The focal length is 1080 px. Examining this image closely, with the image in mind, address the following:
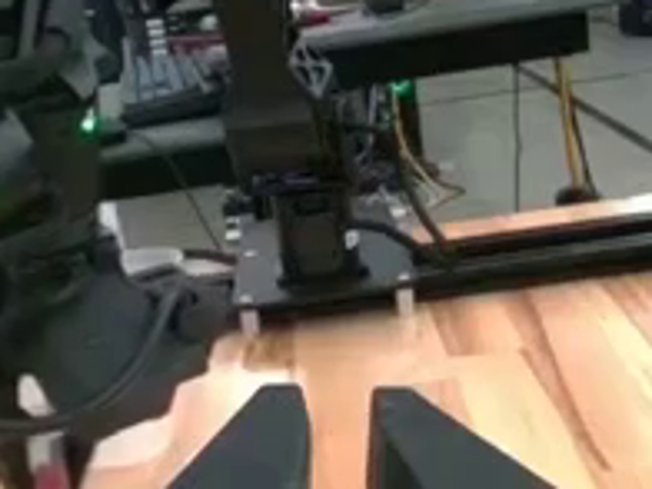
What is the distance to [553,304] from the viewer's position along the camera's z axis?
73.3 centimetres

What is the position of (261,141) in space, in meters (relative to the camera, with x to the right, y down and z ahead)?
(-0.044, -0.068, 0.707)

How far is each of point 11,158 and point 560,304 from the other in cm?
44.8

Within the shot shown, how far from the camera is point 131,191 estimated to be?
1165 millimetres

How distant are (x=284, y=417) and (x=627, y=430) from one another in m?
0.489

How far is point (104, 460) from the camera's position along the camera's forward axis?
593mm

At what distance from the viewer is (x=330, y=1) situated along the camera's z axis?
1.514 meters

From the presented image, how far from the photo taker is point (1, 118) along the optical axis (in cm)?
38.6

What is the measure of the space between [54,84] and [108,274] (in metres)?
0.092

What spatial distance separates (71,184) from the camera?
41.3cm

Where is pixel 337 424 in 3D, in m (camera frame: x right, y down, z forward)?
(0.005, 0.100, 0.603)

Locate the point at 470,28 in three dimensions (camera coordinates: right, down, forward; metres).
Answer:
(0.161, -0.245, 1.235)

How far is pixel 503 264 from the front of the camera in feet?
2.554

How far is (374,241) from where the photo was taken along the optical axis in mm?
828

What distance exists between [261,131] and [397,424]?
61.6cm

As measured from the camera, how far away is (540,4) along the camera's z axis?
4.065ft
